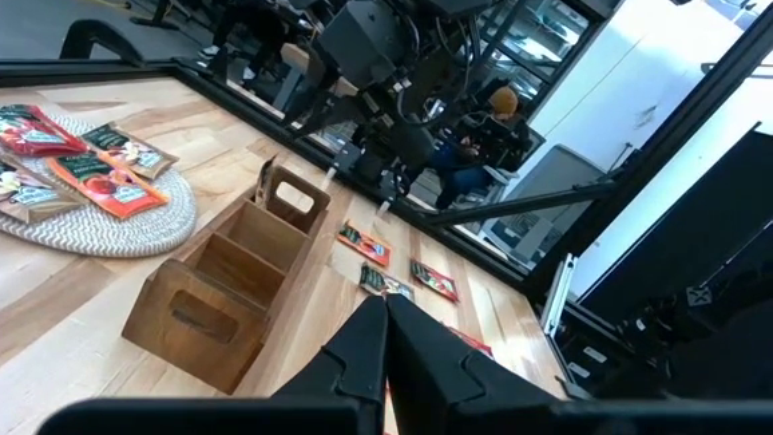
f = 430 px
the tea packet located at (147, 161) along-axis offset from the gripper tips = 32 cm
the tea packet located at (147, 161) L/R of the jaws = Left
